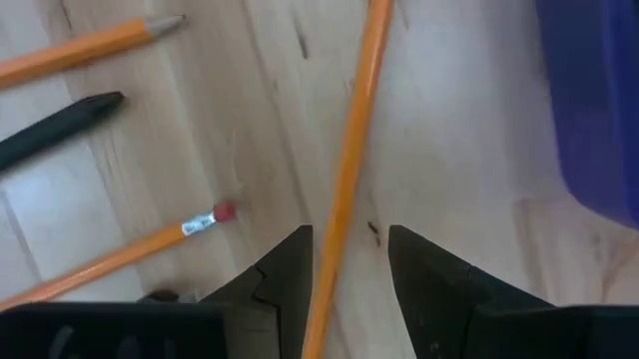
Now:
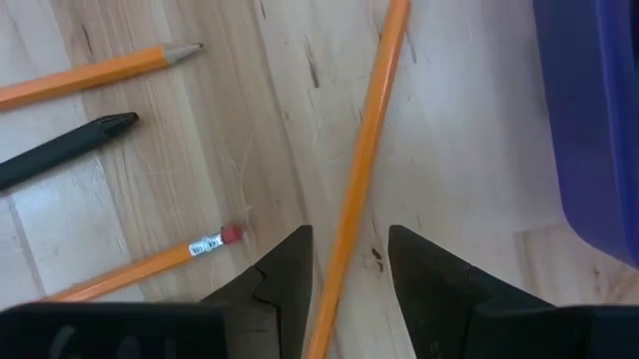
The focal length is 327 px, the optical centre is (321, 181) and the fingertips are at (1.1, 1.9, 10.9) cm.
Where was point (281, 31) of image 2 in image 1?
[266, 1]
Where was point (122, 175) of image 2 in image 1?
[111, 156]
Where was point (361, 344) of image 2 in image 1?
[363, 321]
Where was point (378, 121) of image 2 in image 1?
[370, 91]
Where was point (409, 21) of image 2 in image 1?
out of view
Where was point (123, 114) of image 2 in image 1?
[108, 93]
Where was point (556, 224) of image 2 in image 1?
[556, 193]
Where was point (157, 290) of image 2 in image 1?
[152, 271]
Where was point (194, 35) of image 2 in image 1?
[176, 5]
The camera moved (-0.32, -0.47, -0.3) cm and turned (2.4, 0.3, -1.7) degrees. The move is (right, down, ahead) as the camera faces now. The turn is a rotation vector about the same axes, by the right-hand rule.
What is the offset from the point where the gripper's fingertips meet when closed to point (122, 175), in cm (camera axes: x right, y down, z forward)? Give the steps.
In image 1: (111, 156)
Lens distortion: small
With the camera's turn undone = (111, 156) rotated by (-2.4, -0.3, 1.7) degrees = (110, 163)
Parallax in x = 110 - 122 = -12 px
Pixels from centre = 110 - 321 = -211 px
Depth = (focal length * move right - pixels from centre * move ahead) / parallax = (327 * (-0.32) - (-211) * (-0.3)) / (-12) = (-104.64 - 63.3) / (-12) = -167.94 / (-12) = 14.0 cm
Right of the camera = (x - centre x) * depth / focal length = (122 - 321) * 14.0 / 327 = -8.5 cm
Down from the camera = (y - centre y) * depth / focal length = (175 - 181) * 14.0 / 327 = -0.3 cm
Offset = (right, down, depth) - fingertips = (-8.5, -0.3, 14.0) - (1.1, 1.9, 10.9) = (-9.6, -2.2, 3.1) cm
Is that point where the fingertips would close? no
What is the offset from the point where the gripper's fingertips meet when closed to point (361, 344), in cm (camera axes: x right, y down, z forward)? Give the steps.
In image 1: (363, 321)
Lens distortion: small
With the camera's turn undone = (363, 321) rotated by (-2.4, -0.3, 1.7) degrees = (358, 339)
Parallax in y = 339 - 344 = -5 px, too small to triangulate
Depth by eye ≈ 13.4 cm
Right of the camera = (x - centre x) * depth / focal length = (361 - 321) * 13.4 / 327 = 1.6 cm
Down from the camera = (y - centre y) * depth / focal length = (344 - 181) * 13.4 / 327 = 6.7 cm
Offset = (right, down, depth) - fingertips = (1.6, 6.7, 13.4) - (1.1, 1.9, 10.9) = (0.5, 4.8, 2.5) cm
Is that point where the fingertips would close? no
